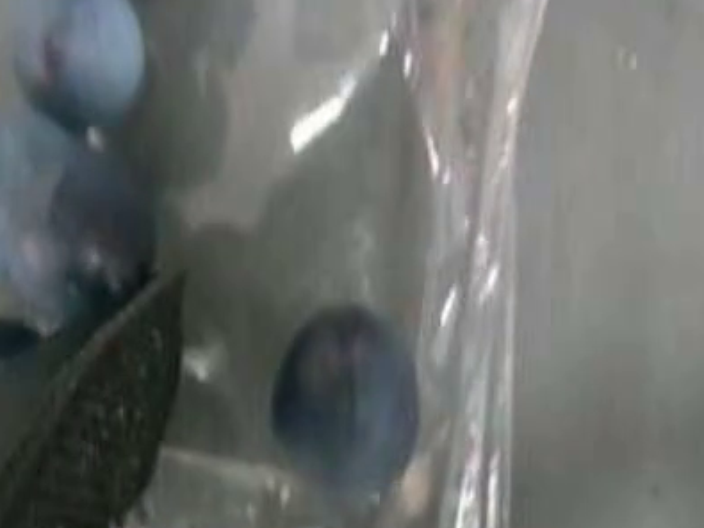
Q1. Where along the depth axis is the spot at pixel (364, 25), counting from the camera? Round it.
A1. It's roughly 15 centimetres from the lens.

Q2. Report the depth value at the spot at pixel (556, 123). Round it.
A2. Roughly 15 centimetres.

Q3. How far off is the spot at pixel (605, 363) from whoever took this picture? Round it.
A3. Somewhere near 14 centimetres.

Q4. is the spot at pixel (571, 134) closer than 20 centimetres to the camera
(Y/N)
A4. Y.

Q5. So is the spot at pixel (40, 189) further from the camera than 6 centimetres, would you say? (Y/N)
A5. Y.

